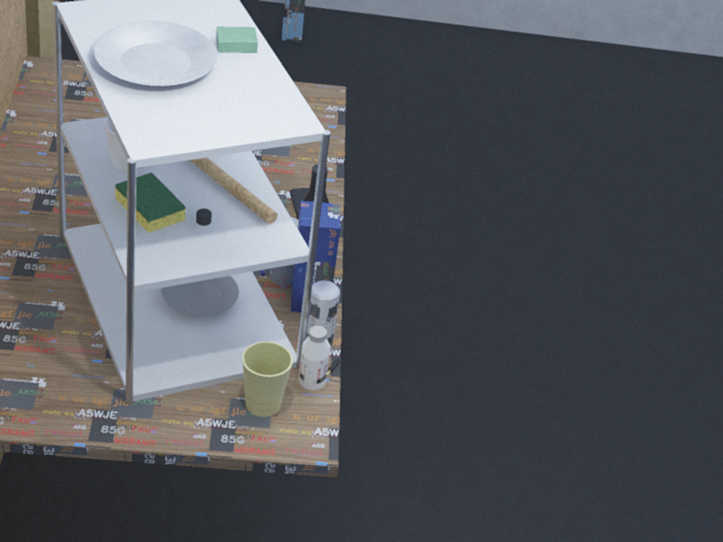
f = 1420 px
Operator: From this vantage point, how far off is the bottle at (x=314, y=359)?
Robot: around 2.49 m
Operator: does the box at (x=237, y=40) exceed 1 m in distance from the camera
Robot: yes
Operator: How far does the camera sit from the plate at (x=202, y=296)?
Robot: around 2.67 m
